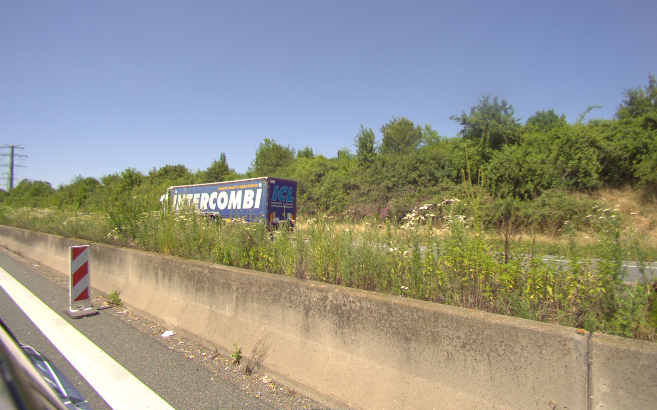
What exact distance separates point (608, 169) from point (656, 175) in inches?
127

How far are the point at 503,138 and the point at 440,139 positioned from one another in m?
6.85

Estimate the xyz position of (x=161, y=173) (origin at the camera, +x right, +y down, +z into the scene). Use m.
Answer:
(-30.47, -5.50, 64.16)

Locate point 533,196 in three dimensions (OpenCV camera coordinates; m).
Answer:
(13.96, -0.46, 22.70)

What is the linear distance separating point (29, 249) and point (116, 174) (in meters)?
78.6

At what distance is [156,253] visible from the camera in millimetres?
5847

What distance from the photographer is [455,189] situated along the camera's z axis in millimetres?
26424

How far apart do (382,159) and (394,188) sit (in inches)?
157

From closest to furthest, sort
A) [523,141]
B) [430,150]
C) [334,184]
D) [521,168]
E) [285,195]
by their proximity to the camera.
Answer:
[285,195], [521,168], [523,141], [430,150], [334,184]

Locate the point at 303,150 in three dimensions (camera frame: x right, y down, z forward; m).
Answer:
(-3.02, -7.64, 50.14)

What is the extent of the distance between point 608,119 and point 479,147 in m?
7.82

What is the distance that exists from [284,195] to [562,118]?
2648cm

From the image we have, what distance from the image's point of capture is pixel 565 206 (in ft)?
65.5

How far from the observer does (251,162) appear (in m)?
62.9

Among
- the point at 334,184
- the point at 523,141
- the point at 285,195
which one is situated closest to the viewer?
the point at 285,195

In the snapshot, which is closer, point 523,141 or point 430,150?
point 523,141

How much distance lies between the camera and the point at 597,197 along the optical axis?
2142 centimetres

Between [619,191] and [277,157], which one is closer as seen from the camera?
[619,191]

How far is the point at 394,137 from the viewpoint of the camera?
35.2 m

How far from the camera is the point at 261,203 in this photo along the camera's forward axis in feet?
71.9

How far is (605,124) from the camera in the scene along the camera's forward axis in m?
22.2

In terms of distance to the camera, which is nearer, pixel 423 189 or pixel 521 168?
pixel 521 168

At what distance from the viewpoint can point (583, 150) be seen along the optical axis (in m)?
21.9
